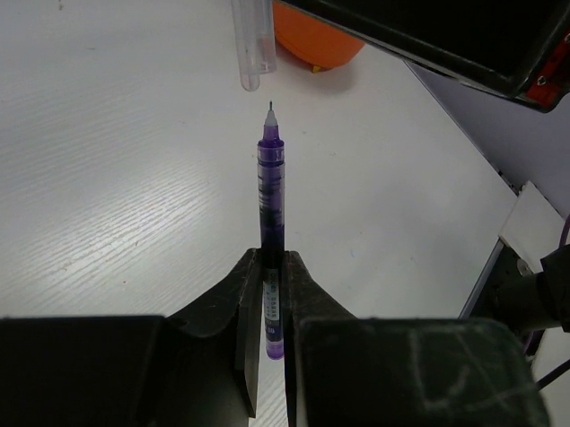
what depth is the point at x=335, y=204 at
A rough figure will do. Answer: Close to 39 cm.
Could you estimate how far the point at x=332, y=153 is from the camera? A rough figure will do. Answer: The point at x=332, y=153 sits about 42 cm away.
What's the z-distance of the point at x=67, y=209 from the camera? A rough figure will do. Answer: That's 26 cm.
